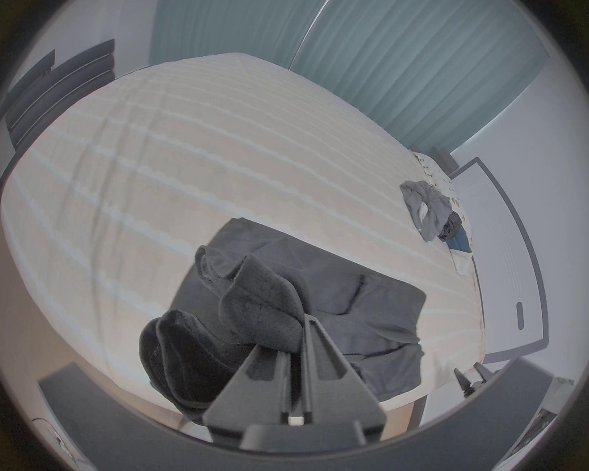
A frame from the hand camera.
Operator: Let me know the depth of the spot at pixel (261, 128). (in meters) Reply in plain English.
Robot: Estimated at 0.313 metres.
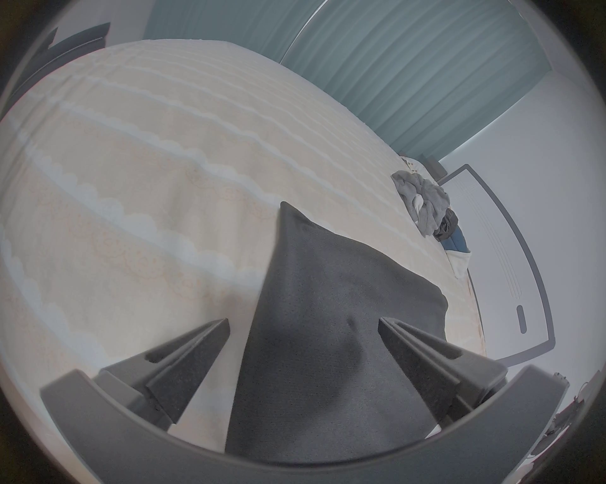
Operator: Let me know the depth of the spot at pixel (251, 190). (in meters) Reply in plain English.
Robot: Estimated at 0.136 metres.
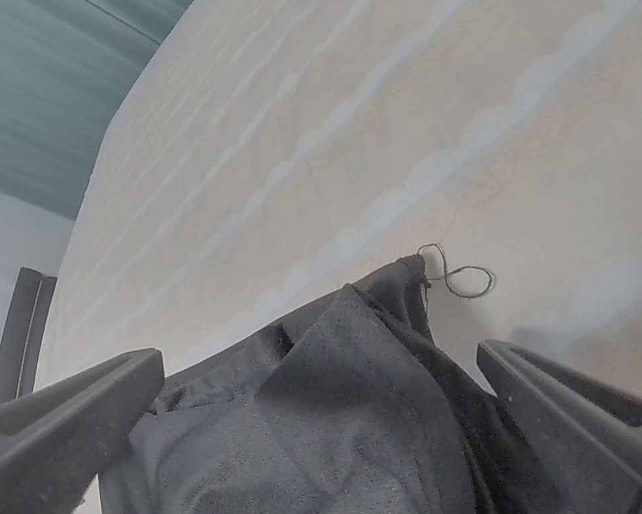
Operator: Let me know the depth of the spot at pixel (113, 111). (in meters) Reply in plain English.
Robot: Estimated at 1.555 metres.
